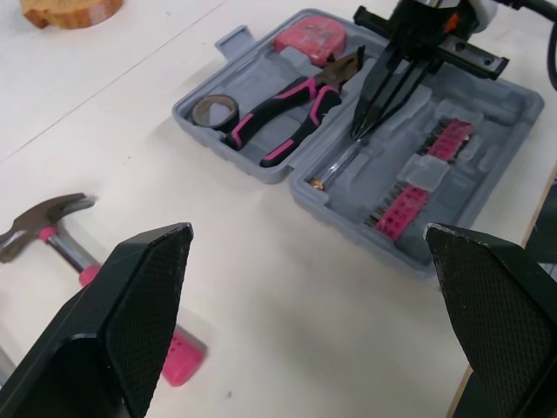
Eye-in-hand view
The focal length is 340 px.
Tell me how far into the scene point (70, 234) sits, measured from the camera. Report lengths in mm. Answer: 260 millimetres
Does the open tool case at (513, 104) sit beyond the 100 millimetres mark from the camera? (yes/no) Answer: yes
Kindly provide the distance between point (417, 144) and point (452, 306). Report lengths in mm. Answer: 208 millimetres
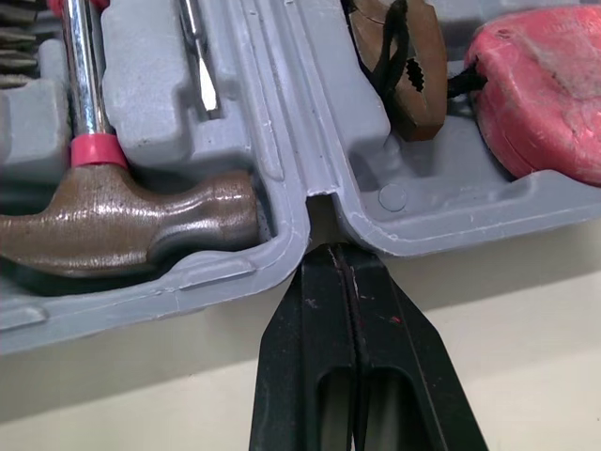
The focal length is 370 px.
Tell me how far into the scene the hammer at (122, 220) sits, measured from the camera. Report lengths in mm. Answer: 84 millimetres
Does point (329, 296) sit beyond the 100 millimetres mark from the camera? (yes/no) Answer: no
Kindly provide the distance between the pink tape measure at (544, 89) and the hammer at (122, 220). Report lengths in mm. Answer: 116 millimetres
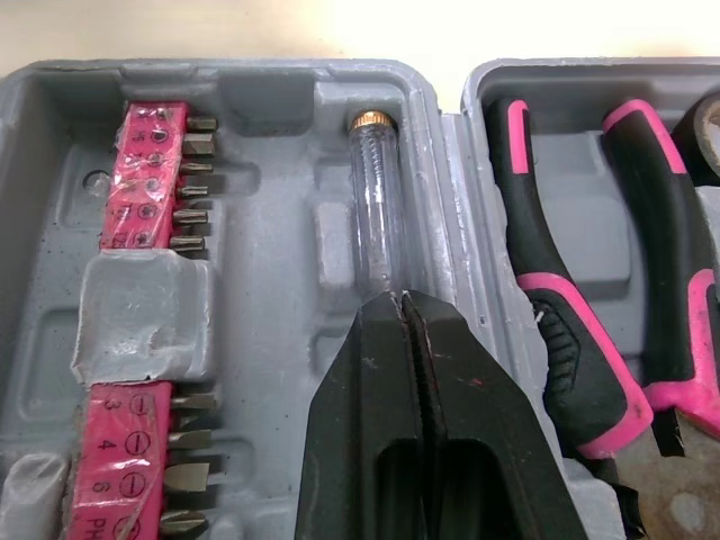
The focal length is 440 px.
Tell me how far into the scene point (667, 231) sits, measured from the camera. Report lengths in mm. Answer: 110 millimetres
Does point (512, 179) sit beyond the 240 millimetres mark from the camera? (yes/no) Answer: no
Kindly provide the distance between point (74, 266) and point (552, 253). Report lengths in mm. Answer: 119 millimetres
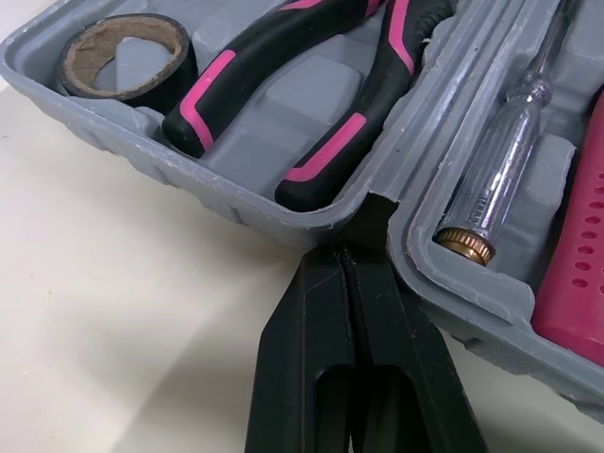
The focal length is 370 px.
Tell me how far into the scene the screwdriver at (510, 169) sits, measured from the camera. Report lengths in mm. Answer: 95 millimetres
Does point (43, 171) sit beyond the 49 millimetres mark from the camera? (yes/no) Answer: yes
Kindly provide the distance between the black tape roll at (128, 58) and the screwdriver at (510, 169). Report lengths in mm. Answer: 119 millimetres
